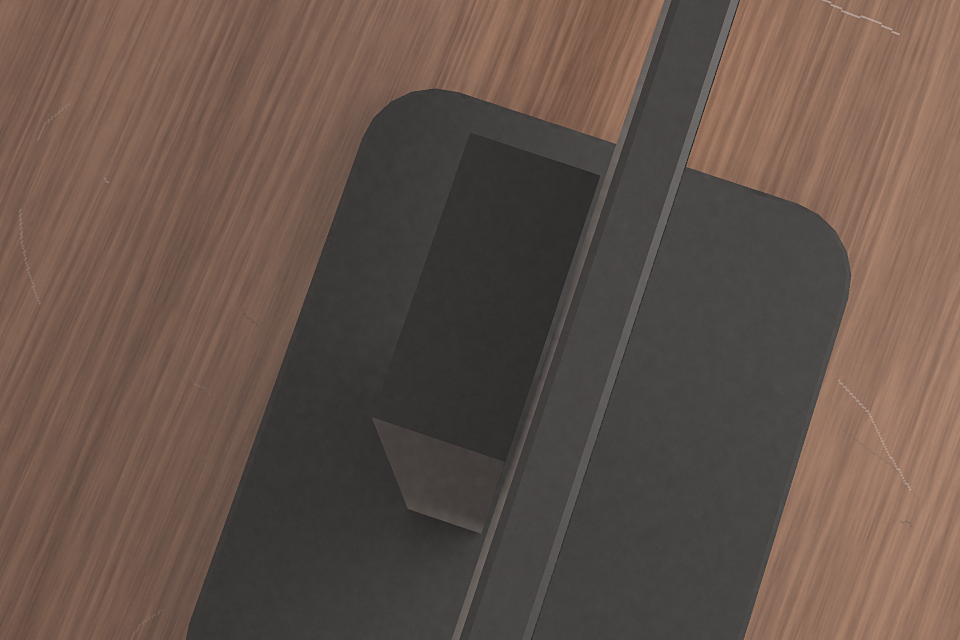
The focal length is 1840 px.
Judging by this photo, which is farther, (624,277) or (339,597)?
(339,597)

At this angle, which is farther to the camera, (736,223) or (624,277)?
(736,223)

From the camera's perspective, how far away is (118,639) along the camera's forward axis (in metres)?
0.59

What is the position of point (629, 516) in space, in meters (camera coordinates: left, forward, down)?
(-0.048, 0.594, 0.063)

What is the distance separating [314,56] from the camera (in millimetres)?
627

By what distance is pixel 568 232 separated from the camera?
13.10 inches

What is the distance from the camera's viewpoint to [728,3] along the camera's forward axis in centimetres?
22.9

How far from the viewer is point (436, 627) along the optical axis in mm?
587

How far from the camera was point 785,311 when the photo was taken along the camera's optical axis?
605mm

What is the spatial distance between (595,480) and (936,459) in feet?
0.38

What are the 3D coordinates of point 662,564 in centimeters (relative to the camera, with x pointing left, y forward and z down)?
(-5.9, 59.1, 7.9)

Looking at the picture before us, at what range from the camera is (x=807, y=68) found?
2.065 ft

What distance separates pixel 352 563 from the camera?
0.59 metres

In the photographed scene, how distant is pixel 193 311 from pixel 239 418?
39 mm

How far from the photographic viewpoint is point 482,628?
0.22 m

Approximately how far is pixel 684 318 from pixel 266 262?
5.53 inches

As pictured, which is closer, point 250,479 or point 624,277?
point 624,277

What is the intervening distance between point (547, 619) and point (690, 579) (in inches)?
1.88

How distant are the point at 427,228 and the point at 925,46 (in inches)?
7.21

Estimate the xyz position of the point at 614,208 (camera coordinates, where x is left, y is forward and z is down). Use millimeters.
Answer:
(-16, 225, -14)

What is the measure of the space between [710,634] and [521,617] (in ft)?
1.26
